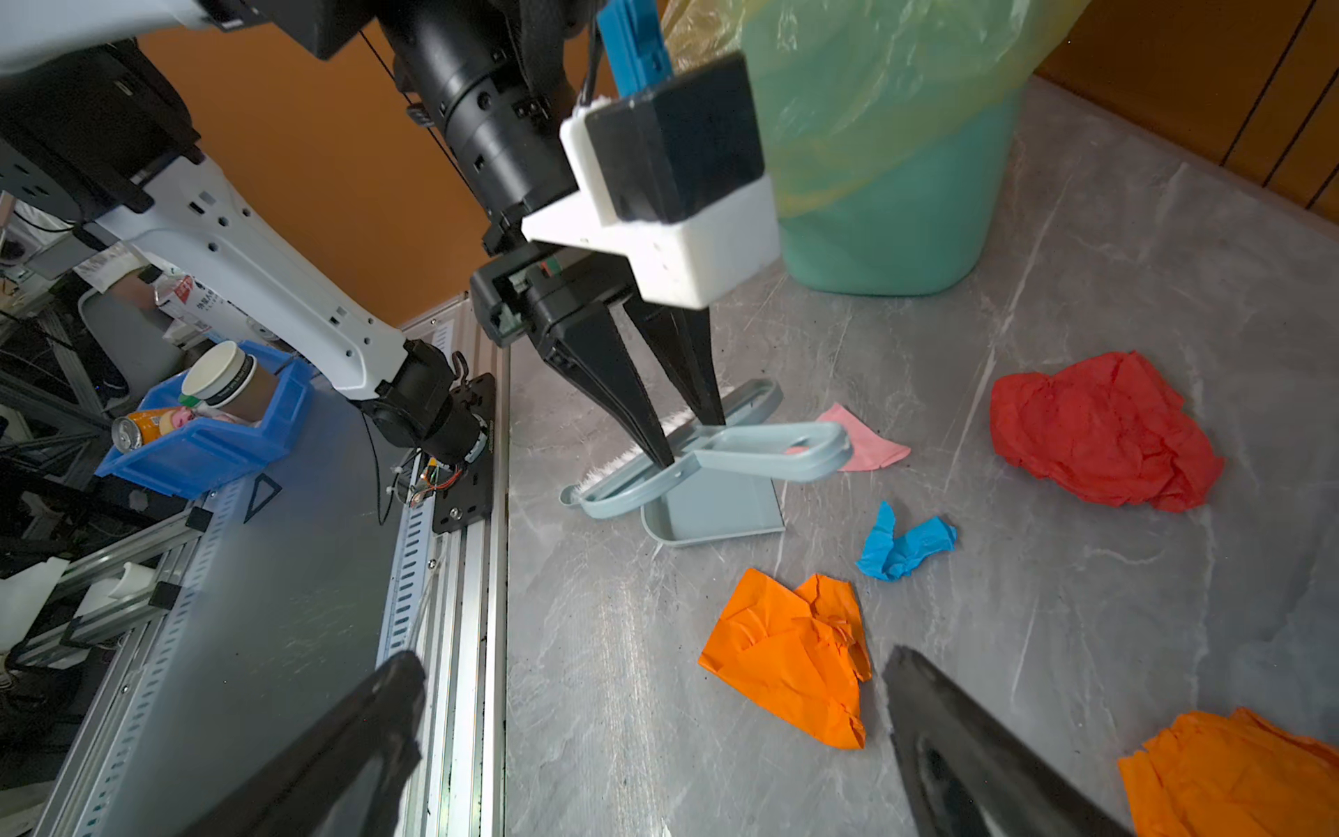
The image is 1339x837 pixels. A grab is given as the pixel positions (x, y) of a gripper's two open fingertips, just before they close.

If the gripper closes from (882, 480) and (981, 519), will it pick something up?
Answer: No

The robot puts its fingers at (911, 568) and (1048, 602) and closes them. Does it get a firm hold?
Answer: No

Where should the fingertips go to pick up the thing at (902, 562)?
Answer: [[851, 537], [971, 566]]

